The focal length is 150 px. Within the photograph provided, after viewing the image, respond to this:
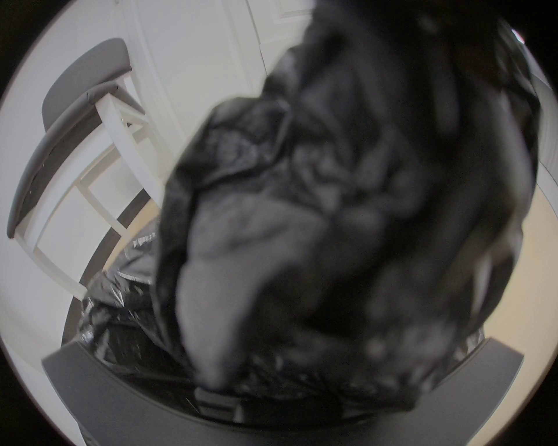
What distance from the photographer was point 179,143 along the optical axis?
463mm

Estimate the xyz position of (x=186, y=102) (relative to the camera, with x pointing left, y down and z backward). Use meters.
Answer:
(0.294, -0.387, -0.351)

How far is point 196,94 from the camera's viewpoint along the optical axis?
334mm

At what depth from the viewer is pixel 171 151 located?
1.604 feet

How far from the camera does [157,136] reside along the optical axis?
43.7 cm

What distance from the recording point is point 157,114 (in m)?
0.372

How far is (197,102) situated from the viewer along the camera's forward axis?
0.354 metres

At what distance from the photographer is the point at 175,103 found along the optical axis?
35.1 centimetres

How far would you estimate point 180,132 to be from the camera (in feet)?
1.416

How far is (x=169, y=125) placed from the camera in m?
0.407

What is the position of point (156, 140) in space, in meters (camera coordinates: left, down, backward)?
(0.486, -0.331, -0.449)
